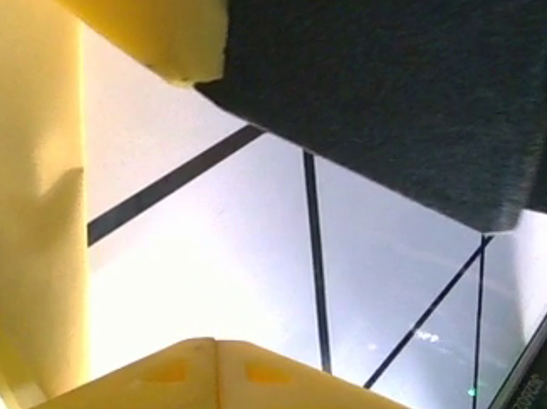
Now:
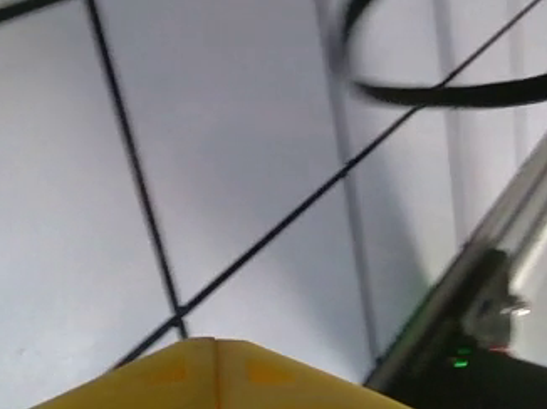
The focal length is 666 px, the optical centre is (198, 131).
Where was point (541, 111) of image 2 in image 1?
out of view
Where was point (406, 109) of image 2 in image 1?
hidden
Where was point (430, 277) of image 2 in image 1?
[526, 336]
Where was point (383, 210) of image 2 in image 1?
[502, 279]
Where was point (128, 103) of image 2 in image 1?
[321, 220]
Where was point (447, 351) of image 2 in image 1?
out of view
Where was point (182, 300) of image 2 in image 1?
out of view
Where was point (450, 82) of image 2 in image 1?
out of view
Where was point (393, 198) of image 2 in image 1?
[512, 266]
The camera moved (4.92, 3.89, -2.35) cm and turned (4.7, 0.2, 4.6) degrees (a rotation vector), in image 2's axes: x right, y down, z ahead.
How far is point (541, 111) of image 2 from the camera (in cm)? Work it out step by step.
Same point in image 1: out of view, so can't triangulate
Depth: about 45.3 cm
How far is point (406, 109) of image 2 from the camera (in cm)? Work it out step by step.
Same point in image 1: hidden, so can't triangulate
Depth: about 30.0 cm
